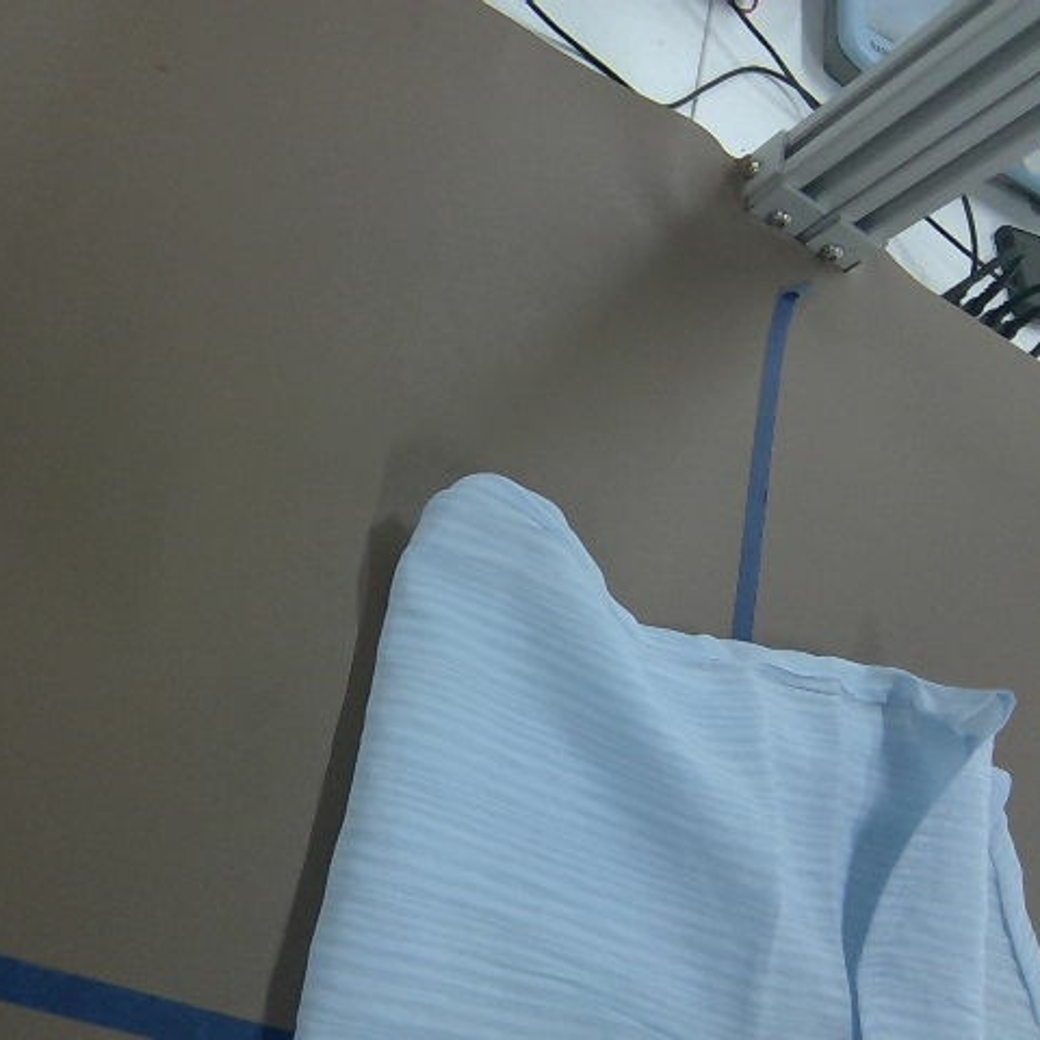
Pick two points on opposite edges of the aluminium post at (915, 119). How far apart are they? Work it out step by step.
Real span: about 6.3 cm
Edges: (881, 65), (963, 193)
Span in the image = sqrt((963 - 881)^2 + (193 - 65)^2) = 152 px
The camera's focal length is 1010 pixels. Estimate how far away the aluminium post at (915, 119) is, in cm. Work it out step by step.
Distance = focal length * real span / span in the image = 1010 * 6.3 / 152 = 41.9 cm
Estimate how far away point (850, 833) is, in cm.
37.3
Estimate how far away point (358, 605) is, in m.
0.324
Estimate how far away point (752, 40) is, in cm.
68.5
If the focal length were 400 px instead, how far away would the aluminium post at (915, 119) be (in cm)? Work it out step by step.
Distance = focal length * real span / span in the image = 400 * 6.3 / 152 = 16.6 cm
